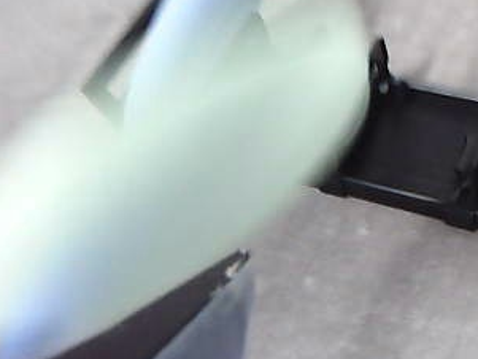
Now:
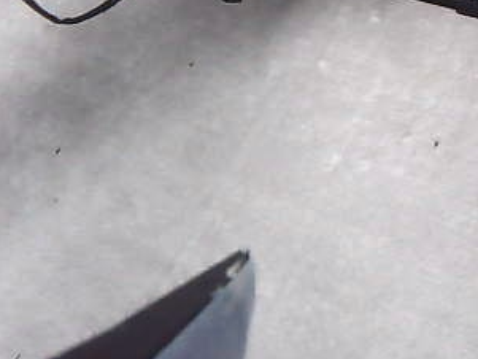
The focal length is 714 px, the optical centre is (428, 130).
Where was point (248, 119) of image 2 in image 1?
hidden
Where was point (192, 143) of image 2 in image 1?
out of view
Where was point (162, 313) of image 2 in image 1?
on the gripper
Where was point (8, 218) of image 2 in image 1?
out of view
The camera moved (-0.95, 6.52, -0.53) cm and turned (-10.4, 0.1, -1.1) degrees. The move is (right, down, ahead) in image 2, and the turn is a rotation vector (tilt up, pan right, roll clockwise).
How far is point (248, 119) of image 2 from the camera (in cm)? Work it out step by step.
Same point in image 1: hidden, so can't triangulate
Estimated depth: about 55.3 cm
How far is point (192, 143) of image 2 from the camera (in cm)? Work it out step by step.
Same point in image 1: out of view, so can't triangulate
Estimated depth: about 55.2 cm
